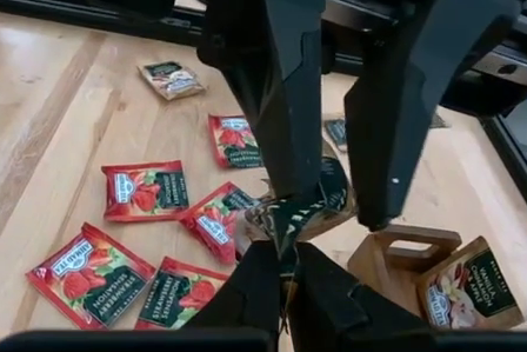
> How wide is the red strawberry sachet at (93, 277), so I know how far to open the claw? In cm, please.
6.8 cm
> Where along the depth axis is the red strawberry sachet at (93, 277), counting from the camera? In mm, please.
286 mm
